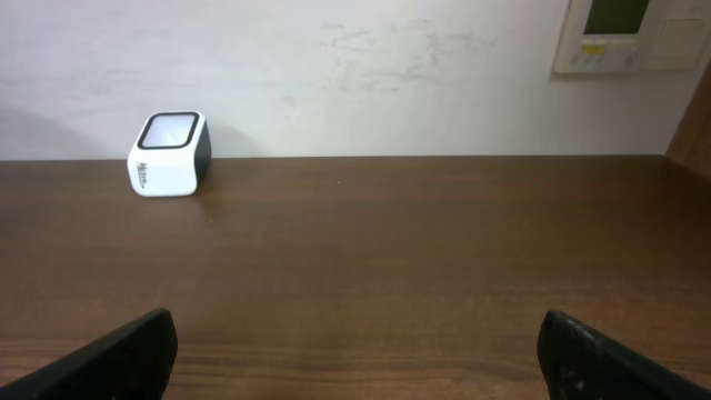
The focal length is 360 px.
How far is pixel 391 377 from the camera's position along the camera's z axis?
26.8 cm

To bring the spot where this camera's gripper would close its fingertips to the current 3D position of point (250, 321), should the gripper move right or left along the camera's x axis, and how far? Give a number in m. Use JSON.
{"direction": "left", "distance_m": 0.089}

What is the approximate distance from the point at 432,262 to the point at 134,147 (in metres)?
0.428

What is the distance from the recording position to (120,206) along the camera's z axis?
0.490 m

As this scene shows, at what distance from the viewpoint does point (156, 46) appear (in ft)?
1.784

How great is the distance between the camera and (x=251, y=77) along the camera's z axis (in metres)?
0.569

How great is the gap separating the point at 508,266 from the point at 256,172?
39.6 cm

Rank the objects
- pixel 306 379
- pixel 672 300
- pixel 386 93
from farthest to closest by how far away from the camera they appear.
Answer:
pixel 386 93, pixel 672 300, pixel 306 379

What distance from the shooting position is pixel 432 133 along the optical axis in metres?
0.620

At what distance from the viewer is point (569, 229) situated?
1.446 ft

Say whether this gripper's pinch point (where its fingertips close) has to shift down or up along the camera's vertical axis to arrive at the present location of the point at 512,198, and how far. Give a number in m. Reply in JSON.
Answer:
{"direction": "up", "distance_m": 0.035}

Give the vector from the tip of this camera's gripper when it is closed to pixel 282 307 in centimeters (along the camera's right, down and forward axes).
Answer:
(-6.3, 6.4, 23.4)

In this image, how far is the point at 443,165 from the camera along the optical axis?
609 mm

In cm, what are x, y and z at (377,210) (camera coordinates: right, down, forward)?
(3.3, 1.6, 47.7)

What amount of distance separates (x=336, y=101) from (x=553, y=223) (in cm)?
36.6

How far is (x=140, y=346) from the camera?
81 mm

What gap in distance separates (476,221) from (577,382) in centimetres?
39.1

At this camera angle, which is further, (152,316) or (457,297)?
(457,297)

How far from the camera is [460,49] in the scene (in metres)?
0.553

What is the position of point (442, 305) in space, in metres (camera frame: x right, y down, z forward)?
(0.083, 0.098, 0.332)

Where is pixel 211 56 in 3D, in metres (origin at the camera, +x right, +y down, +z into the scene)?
(-0.217, -0.220, 0.552)

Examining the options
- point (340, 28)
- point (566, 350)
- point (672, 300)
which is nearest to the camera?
point (566, 350)

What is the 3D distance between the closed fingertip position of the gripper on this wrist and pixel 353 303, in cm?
24.6

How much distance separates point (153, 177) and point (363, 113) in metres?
0.331

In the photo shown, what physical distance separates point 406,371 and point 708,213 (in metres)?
0.487

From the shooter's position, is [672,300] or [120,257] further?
[120,257]

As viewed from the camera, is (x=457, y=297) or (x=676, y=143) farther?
(x=676, y=143)
